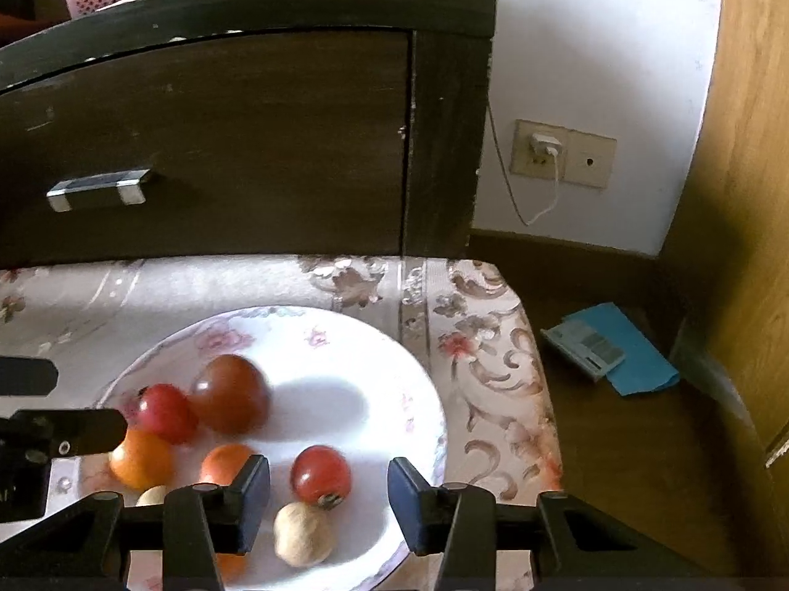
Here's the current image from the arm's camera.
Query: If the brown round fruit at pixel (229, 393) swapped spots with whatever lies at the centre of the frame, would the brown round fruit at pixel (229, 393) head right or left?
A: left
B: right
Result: B: right
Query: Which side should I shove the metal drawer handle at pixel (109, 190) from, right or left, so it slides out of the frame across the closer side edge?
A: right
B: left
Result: A: right
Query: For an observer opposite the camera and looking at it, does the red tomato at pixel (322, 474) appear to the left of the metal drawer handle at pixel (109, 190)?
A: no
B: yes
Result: B: yes
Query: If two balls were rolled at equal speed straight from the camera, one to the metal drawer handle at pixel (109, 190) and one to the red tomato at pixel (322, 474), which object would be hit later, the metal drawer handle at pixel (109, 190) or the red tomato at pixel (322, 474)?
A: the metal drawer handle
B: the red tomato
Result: A: the metal drawer handle
